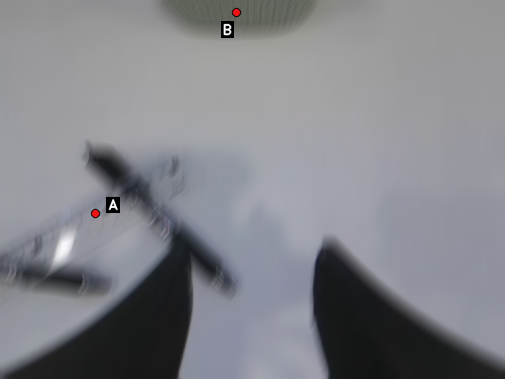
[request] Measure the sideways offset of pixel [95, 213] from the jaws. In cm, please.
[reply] 10.0 left
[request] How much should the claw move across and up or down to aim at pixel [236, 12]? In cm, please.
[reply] 0.6 left and 6.3 up
